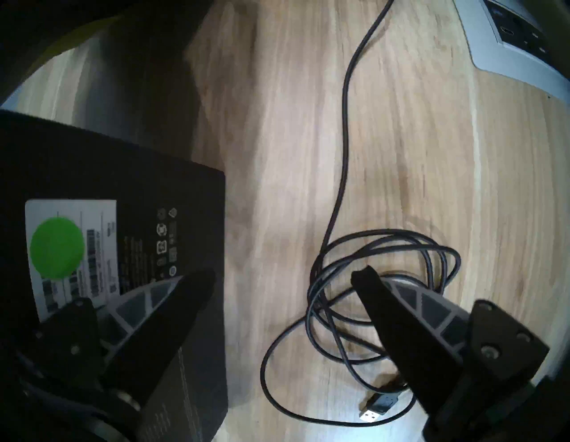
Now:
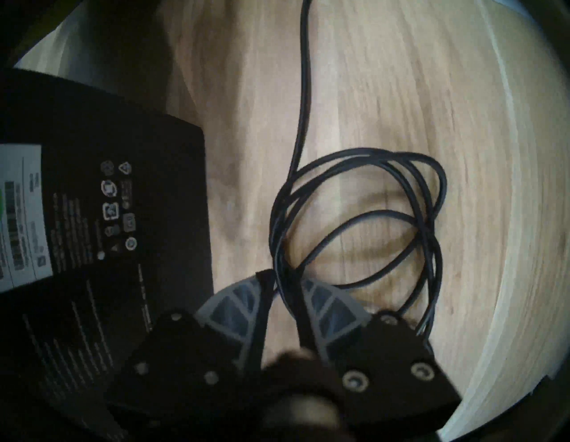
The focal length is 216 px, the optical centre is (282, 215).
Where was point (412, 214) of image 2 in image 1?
moved
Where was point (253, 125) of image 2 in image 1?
[265, 178]
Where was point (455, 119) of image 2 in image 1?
[426, 189]
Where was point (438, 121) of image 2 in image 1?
[411, 189]
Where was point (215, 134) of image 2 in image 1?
[233, 181]
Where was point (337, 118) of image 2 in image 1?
[333, 181]
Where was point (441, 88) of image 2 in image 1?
[417, 163]
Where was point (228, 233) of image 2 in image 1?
[237, 263]
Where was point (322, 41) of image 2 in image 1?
[326, 116]
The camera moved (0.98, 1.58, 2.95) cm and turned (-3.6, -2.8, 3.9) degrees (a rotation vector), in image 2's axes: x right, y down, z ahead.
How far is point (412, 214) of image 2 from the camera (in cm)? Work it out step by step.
Same point in image 1: it moved, so can't triangulate
Depth by eye ≈ 10.3 cm
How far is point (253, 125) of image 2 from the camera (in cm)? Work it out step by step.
Same point in image 1: (265, 178)
Lens distortion: small
Corrected for the turn = (265, 178) rotated by (3.6, 2.8, -3.9) degrees = (272, 165)
Shift in y = 165 − 125 = 40 px
Pixels from centre = 165 − 215 = -50 px
Depth = (focal length × move down − pixels from centre × move ahead) / shift = (216 × 1.58 − (-50) × 2.95) / 40 = (341.28 − (-147.5)) / 40 = 488.78 / 40 = 12.2 cm
